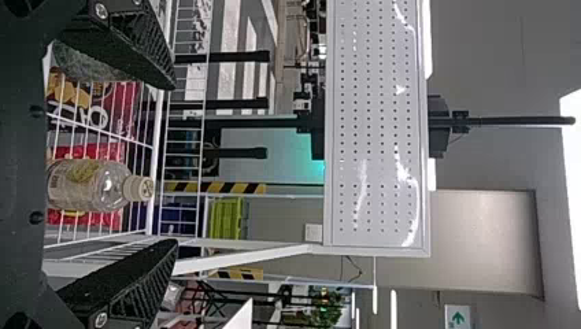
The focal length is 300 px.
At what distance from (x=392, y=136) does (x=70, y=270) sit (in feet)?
1.684

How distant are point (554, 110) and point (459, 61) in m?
1.574

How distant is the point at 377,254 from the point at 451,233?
177.7cm

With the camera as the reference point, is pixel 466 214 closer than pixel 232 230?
No

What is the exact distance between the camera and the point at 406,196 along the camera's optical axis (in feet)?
1.774

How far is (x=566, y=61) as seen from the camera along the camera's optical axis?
1.855m

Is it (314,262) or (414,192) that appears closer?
(414,192)

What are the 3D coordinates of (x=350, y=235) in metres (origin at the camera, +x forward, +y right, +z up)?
(0.540, 0.100, -0.130)

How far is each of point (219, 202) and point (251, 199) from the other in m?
0.321

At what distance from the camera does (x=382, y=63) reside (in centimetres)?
57.7

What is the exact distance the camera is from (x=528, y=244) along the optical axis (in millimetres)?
1952

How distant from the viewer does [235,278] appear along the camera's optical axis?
2.093m

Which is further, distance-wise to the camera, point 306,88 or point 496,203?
point 306,88

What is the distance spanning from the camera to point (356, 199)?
54.6 centimetres

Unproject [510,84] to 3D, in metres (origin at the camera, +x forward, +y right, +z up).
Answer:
(2.368, 1.731, 0.634)

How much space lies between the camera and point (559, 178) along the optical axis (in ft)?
5.911

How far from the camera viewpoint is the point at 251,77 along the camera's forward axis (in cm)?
458.3

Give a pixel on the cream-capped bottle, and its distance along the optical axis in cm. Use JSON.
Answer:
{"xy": [87, 184], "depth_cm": 33.5}
